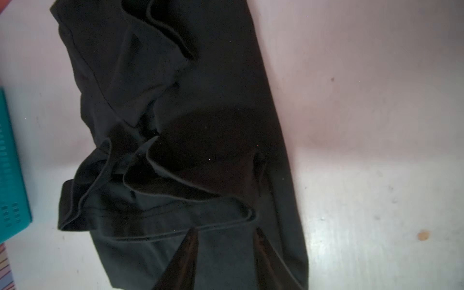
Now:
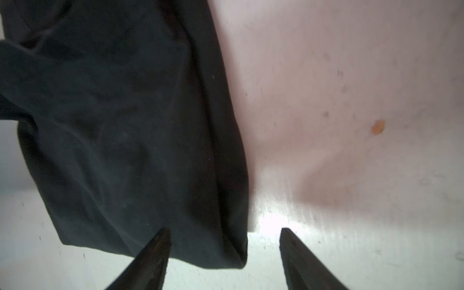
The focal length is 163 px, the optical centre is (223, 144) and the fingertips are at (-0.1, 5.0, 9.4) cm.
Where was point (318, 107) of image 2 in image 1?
[370, 211]
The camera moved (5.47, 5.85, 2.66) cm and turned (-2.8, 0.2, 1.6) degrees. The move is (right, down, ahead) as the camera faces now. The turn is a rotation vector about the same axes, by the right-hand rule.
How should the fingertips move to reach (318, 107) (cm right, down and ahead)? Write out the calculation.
Match in image 1: (370, 211)
Lens distortion: small, but non-square pixels can throw off triangulation
Estimated depth: about 9.9 cm
Right of the camera = (x - centre x) * depth / focal length = (318 - 223) * 9.9 / 163 = 5.8 cm
Down from the camera = (y - centre y) * depth / focal length = (107 - 144) * 9.9 / 163 = -2.2 cm
Offset = (right, down, depth) - fingertips = (5.8, -2.2, 9.9) - (-0.1, 5.0, 9.4) = (5.9, -7.2, 0.5) cm
Between the fingers? no
